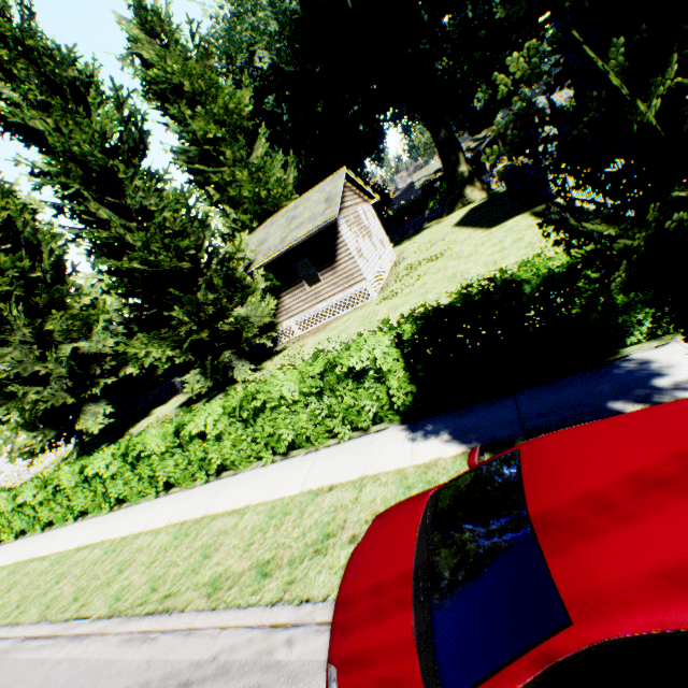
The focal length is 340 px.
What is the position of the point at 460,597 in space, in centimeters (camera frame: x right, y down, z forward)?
(79, 171, 232)

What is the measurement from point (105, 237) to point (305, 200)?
10.3 m

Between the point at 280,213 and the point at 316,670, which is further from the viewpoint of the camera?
the point at 280,213

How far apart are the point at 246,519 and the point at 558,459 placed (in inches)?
229

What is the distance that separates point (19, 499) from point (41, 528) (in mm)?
1780

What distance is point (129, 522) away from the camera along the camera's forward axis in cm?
916

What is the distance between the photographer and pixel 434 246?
863 inches

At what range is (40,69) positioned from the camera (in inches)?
507

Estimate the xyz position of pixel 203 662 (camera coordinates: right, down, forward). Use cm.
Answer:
(-181, 411, 443)

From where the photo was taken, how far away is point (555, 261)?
17.4ft

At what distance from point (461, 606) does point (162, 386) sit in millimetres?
25692

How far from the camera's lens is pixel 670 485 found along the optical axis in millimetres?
1892

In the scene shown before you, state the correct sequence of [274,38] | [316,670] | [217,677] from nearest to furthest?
[316,670] → [217,677] → [274,38]

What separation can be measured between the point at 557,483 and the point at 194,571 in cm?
623

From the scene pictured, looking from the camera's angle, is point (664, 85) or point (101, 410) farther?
point (101, 410)

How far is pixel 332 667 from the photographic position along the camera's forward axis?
276cm

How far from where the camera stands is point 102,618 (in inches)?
242

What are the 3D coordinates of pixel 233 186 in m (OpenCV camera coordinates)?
(-6.91, -9.88, 21.58)

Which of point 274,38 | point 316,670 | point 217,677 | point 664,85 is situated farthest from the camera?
point 274,38

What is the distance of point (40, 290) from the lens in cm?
1816

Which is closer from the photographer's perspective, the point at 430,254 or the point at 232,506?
the point at 232,506

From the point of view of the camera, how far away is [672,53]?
1.91 meters

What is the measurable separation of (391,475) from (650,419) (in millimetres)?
3761
